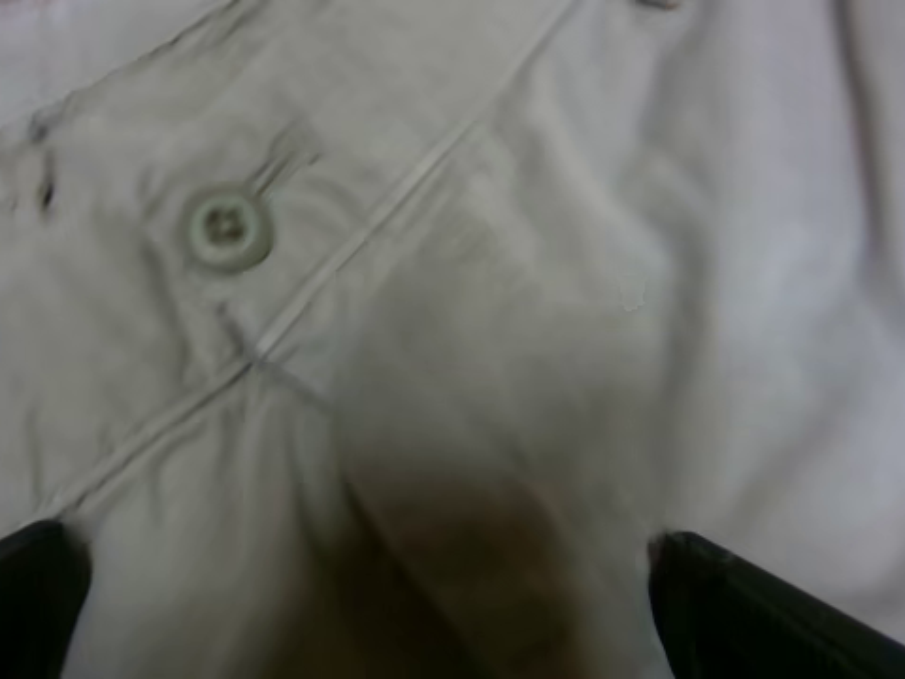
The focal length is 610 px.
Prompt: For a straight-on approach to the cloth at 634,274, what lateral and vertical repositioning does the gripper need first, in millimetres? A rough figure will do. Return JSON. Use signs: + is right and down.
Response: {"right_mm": 52, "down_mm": -32}

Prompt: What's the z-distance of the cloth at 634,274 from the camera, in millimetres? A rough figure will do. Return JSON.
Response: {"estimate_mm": 116}

